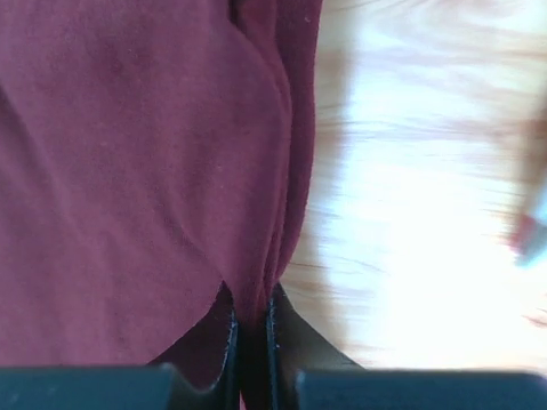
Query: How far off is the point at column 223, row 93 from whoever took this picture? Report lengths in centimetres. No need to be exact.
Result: Its depth is about 13 cm.
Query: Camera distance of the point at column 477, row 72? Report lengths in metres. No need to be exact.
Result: Its depth is about 0.17 m.
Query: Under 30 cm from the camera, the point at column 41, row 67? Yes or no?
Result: Yes
